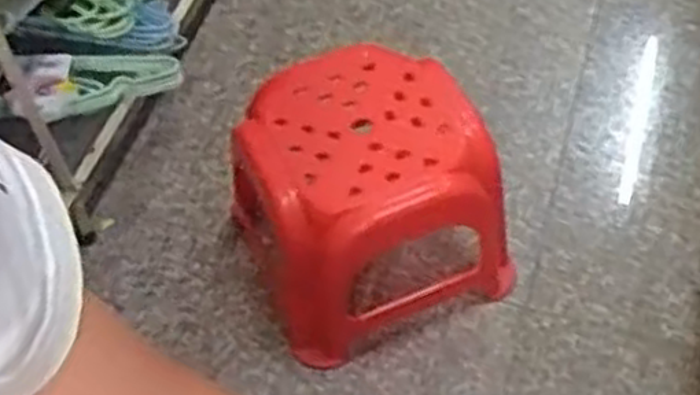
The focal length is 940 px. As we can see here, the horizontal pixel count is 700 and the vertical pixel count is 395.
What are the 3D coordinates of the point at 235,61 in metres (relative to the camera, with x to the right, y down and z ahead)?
(-0.154, -0.184, 1.273)

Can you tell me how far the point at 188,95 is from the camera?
1.232 metres

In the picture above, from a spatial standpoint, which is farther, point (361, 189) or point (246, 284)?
point (246, 284)

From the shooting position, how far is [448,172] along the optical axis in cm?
90.8

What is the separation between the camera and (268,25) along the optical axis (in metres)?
1.344

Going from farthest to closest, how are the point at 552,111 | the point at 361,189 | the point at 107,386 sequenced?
the point at 552,111
the point at 361,189
the point at 107,386

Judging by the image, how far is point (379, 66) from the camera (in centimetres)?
98.0

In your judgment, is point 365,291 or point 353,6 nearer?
point 365,291

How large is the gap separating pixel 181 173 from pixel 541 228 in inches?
18.01

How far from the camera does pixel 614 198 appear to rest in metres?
1.122

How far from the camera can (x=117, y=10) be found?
46.02 inches

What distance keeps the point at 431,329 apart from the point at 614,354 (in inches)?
7.71

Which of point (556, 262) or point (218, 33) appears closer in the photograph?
point (556, 262)

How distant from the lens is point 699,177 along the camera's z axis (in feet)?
3.664

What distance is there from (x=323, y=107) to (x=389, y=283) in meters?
0.228

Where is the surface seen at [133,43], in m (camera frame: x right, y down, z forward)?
(-0.260, -0.186, 1.143)

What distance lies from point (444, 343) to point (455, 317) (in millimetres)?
35

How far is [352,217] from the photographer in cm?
89.0

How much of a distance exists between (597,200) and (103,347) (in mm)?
852

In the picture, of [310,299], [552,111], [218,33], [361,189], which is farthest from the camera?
[218,33]

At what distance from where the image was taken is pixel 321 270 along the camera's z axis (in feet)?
3.094

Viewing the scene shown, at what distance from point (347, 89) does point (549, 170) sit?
0.323 m

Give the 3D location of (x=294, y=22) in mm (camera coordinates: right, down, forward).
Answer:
(-79, -249, 1346)
